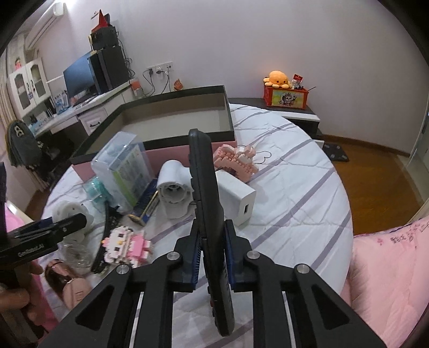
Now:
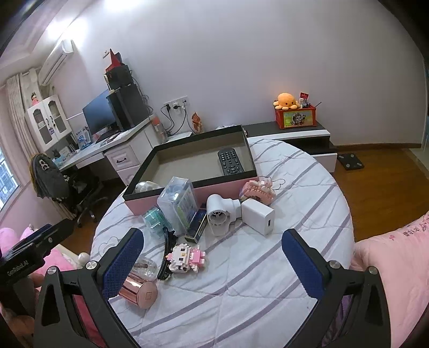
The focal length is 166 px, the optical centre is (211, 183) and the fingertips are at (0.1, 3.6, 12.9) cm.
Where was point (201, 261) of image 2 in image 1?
[144, 255]
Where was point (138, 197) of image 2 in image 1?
[86, 161]
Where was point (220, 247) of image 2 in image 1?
[173, 236]
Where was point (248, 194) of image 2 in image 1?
[219, 163]
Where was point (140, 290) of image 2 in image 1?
[68, 288]
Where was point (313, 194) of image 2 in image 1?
[307, 177]
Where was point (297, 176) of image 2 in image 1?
[286, 151]
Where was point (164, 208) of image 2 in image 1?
[101, 175]
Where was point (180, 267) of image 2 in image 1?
[116, 261]
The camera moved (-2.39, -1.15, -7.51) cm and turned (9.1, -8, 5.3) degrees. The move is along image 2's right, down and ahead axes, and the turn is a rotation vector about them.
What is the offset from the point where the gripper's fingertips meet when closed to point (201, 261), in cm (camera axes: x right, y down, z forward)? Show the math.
Same point in image 1: (144, 255)
Lens distortion: too large to triangulate
Estimated depth ≈ 20.5 cm
Right of the camera ≈ -1.3 cm
Down from the camera ≈ 10.5 cm
Offset = (right, down, depth) − fingertips = (-1.3, 10.5, 20.5) − (0.1, 3.6, 12.9) = (-1.4, 6.9, 7.6) cm
If I closed now, would that point be between the fingertips? no
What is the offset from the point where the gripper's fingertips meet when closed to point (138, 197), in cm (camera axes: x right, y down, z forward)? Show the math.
Same point in image 1: (86, 161)
Lens distortion: too large to triangulate
Estimated depth ≈ 31.1 cm
Right of the camera ≈ -14.7 cm
Down from the camera ≈ 2.8 cm
Offset = (right, down, depth) − fingertips = (-14.7, 2.8, 31.1) − (0.1, 3.6, 12.9) = (-14.8, -0.8, 18.2) cm
If I closed now, would that point be between the fingertips? no
